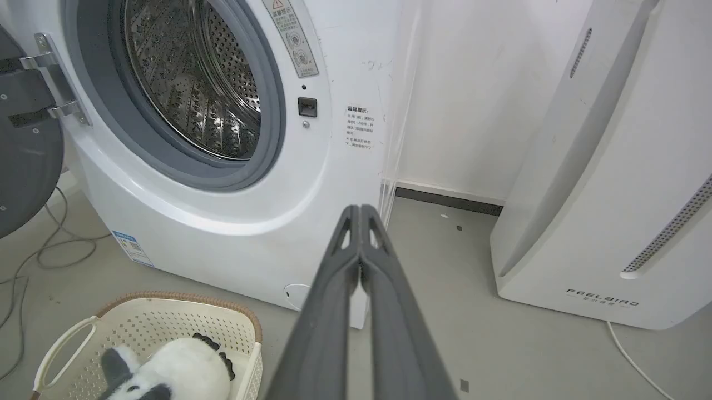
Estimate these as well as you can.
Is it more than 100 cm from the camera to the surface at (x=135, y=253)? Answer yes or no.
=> no
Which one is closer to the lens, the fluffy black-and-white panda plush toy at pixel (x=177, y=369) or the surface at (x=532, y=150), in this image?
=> The fluffy black-and-white panda plush toy at pixel (x=177, y=369).
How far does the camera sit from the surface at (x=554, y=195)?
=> I'd estimate 50.6 cm.
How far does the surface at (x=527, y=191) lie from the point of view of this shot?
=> Looks like 59.7 cm.
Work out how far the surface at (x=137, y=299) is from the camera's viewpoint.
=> It's roughly 48.1 cm from the lens.
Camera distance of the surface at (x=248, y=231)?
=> The camera is 47.8 cm from the surface at (x=248, y=231).
